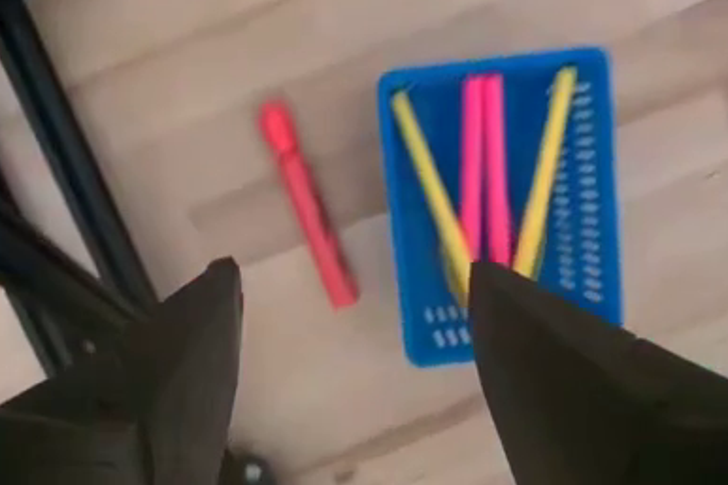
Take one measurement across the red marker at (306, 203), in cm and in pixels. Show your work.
Real size ≈ 12.6 cm
Opposite edges: (267, 100), (345, 306)
Size in pixels = √((345 − 267)² + (306 − 100)²) = 220 px
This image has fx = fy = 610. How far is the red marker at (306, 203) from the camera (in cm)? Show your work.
Distance = focal length × real size ÷ size in pixels = 610 × 12.6 ÷ 220 = 34.9 cm
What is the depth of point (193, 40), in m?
0.344
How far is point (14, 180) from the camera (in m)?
0.343
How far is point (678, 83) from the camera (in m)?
0.351
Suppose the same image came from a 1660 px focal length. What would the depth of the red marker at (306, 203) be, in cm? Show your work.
Distance = focal length × real size ÷ size in pixels = 1660 × 12.6 ÷ 220 = 95.1 cm
